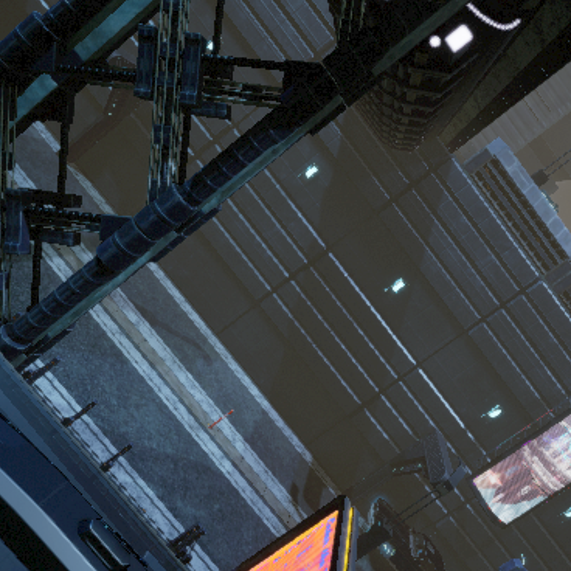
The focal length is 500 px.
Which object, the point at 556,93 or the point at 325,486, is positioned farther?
the point at 556,93

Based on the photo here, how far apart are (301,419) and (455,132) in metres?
13.0

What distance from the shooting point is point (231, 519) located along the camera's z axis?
1452 centimetres

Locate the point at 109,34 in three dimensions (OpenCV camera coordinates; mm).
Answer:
(-2308, -3395, 7107)

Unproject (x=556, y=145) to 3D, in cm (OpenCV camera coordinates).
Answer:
(1763, -913, 2979)

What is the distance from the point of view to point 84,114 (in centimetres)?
2092

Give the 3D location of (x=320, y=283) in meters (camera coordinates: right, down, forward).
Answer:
(1.53, -0.10, 19.90)

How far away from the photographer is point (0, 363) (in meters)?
7.27

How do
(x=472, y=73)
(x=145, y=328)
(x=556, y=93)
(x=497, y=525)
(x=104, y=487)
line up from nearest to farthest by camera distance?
1. (x=472, y=73)
2. (x=104, y=487)
3. (x=145, y=328)
4. (x=497, y=525)
5. (x=556, y=93)

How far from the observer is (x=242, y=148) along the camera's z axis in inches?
244

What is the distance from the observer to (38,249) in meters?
8.12

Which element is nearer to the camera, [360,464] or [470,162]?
[470,162]

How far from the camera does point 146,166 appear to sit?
20.8 metres

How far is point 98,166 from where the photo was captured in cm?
2115

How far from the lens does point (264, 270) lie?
2027 cm

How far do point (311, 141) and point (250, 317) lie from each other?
7.47 m

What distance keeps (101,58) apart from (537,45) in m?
6.54

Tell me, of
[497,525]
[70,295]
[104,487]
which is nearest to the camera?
[70,295]

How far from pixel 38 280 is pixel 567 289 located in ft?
59.4

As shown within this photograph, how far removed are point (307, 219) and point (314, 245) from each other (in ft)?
3.77

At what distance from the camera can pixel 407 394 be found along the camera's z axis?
19900 millimetres

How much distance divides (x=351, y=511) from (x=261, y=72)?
53.0ft
